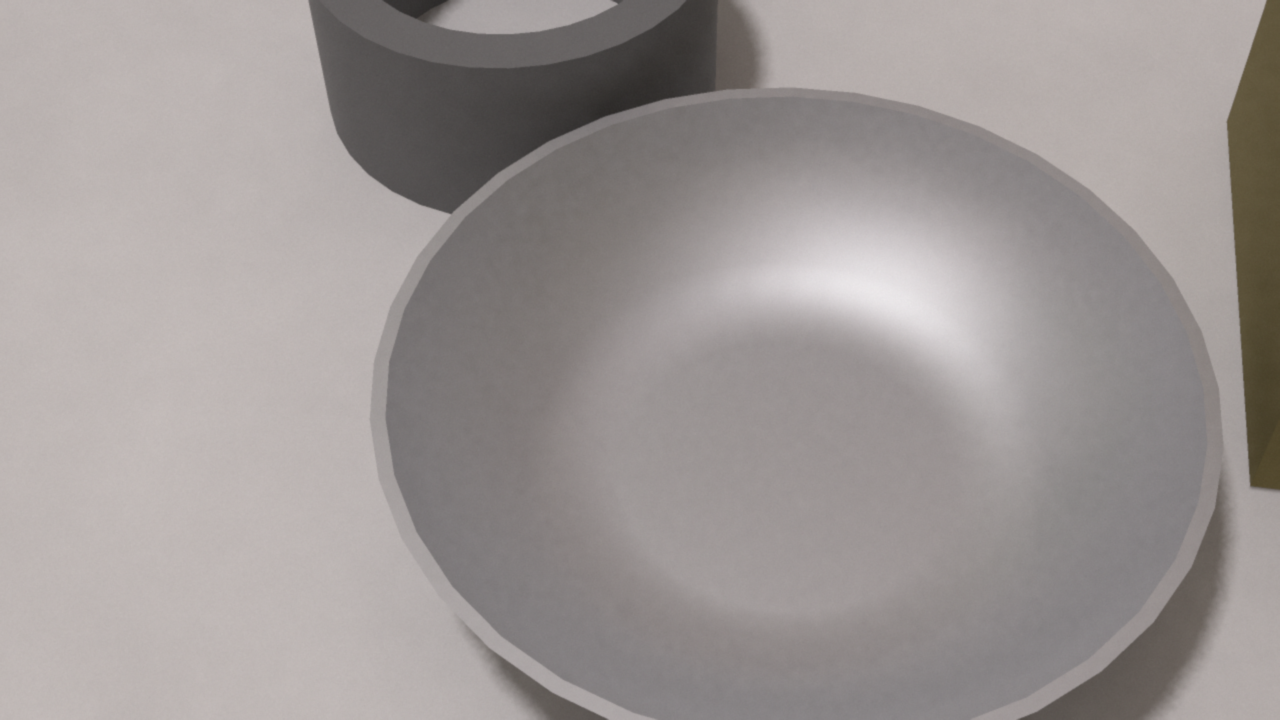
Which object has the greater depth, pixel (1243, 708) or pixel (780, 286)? pixel (780, 286)
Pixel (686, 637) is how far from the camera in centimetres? 34.9 cm
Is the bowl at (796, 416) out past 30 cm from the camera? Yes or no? yes
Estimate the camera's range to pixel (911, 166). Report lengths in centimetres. 39.9 cm
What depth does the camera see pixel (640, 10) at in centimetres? 40.0 cm
